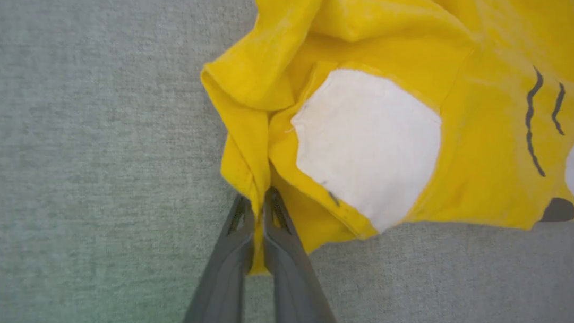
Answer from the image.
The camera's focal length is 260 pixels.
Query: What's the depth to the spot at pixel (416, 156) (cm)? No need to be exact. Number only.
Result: 11
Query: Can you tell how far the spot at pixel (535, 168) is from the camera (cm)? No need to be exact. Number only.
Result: 15
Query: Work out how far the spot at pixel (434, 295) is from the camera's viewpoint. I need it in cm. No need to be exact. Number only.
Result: 13
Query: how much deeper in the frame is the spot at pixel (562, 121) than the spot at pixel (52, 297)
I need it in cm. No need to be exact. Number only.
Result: 11
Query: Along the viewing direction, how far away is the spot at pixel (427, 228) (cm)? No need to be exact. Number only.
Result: 13
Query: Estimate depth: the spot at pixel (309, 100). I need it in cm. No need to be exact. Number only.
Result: 11
